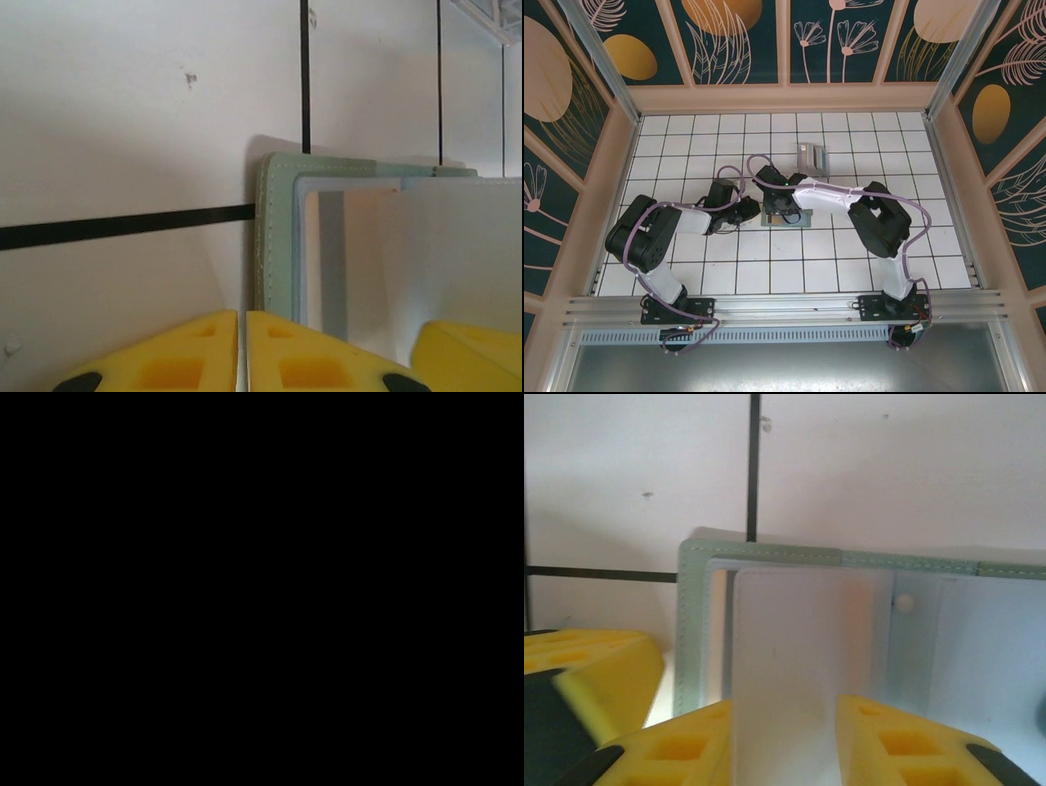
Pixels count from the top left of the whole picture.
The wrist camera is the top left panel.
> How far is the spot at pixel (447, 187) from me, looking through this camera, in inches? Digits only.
5.0
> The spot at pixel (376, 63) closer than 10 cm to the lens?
Nope
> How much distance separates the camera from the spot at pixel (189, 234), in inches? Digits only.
3.6
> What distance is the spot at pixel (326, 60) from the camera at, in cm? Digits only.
12.7
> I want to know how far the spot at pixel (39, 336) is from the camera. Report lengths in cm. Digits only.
6.9
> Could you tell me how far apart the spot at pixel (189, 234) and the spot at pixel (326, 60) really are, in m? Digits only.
0.072
